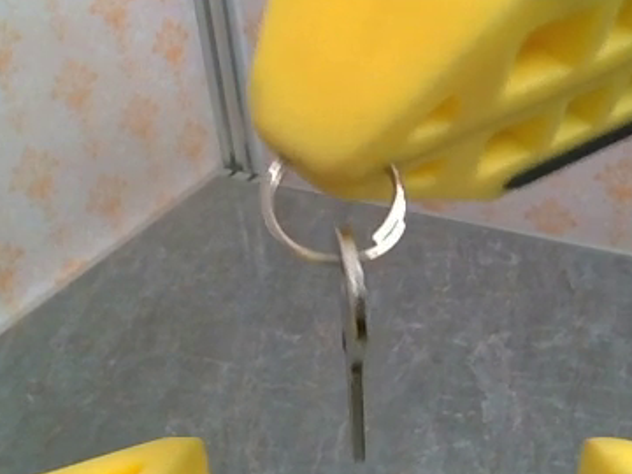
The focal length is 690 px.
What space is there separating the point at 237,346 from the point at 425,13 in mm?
541

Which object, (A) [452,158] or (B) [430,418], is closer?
(A) [452,158]

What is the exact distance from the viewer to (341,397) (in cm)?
52.6

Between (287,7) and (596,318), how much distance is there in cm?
55.9

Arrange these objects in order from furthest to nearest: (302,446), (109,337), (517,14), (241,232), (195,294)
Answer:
(241,232)
(195,294)
(109,337)
(302,446)
(517,14)

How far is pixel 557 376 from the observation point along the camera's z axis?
0.517 metres

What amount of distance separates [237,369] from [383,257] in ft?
0.627

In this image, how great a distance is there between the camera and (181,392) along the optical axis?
0.549 meters

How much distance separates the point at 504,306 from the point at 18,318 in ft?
1.434

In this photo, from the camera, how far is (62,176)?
2.323 ft

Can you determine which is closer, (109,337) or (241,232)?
(109,337)

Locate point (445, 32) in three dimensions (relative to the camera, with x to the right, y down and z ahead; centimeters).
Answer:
(1.2, -2.0, 6.4)

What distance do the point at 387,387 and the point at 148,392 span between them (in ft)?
0.608

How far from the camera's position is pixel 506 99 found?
0.241 ft

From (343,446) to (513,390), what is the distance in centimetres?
13.5

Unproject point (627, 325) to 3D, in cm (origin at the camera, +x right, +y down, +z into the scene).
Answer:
(26.0, 7.4, 55.6)

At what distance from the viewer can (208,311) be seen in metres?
0.633

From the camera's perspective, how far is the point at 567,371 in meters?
0.521

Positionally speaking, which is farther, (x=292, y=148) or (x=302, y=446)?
(x=302, y=446)

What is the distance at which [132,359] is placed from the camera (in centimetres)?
59.0

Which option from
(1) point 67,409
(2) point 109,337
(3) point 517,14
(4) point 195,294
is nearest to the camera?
(3) point 517,14

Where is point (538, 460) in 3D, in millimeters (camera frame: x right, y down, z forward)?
(150, 151, 456)

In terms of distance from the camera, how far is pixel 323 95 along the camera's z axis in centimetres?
7.2
